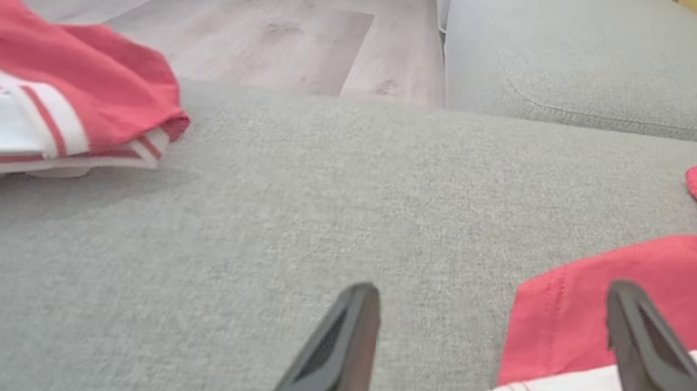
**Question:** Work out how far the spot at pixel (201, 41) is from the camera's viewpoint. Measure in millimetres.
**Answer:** About 1830 millimetres

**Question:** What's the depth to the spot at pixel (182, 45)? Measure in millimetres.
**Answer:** About 1791 millimetres

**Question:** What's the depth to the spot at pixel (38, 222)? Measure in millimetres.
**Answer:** About 276 millimetres

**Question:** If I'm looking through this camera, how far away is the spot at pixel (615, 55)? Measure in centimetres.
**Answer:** About 69.8 centimetres

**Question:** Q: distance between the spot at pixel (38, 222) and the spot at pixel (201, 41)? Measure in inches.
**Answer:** About 64.6 inches

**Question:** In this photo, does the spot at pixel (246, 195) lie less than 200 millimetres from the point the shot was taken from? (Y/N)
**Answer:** N

